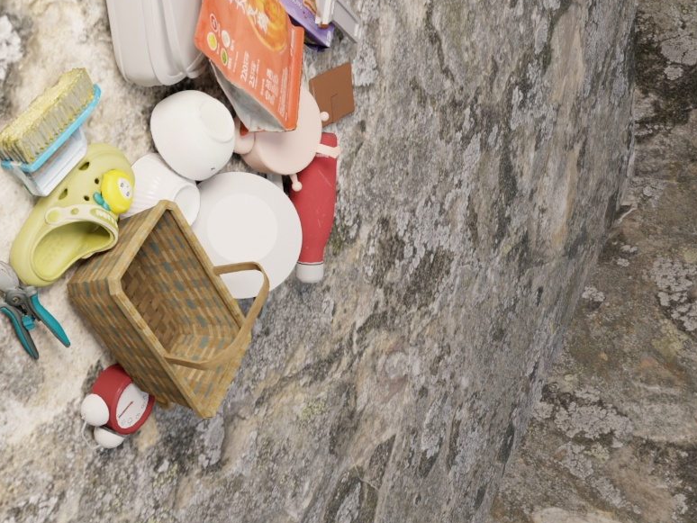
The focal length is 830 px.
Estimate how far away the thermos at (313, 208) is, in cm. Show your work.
Opposite edges: (323, 132), (314, 283)
Actual size across the view ≈ 23.9 cm
Apparent size = √((323 − 314)² + (283 − 132)²) = 151 px
Distance from the camera = focal length × actual size ÷ apparent size = 830 × 23.9 ÷ 151 = 131.4 cm
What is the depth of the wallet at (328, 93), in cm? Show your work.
Opposite edges: (327, 70), (349, 114)
Actual size across the view ≈ 8.0 cm
Apparent size = √((349 − 327)² + (114 − 70)²) = 49 px
Distance from the camera = focal length × actual size ÷ apparent size = 830 × 8.0 ÷ 49 = 135.5 cm
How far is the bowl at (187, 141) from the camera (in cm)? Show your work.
Opposite edges: (193, 90), (193, 181)
Actual size across the view ≈ 11.2 cm
Apparent size = 181 − 90 = 91 px
Distance from the camera = focal length × actual size ÷ apparent size = 830 × 11.2 ÷ 91 = 102.2 cm
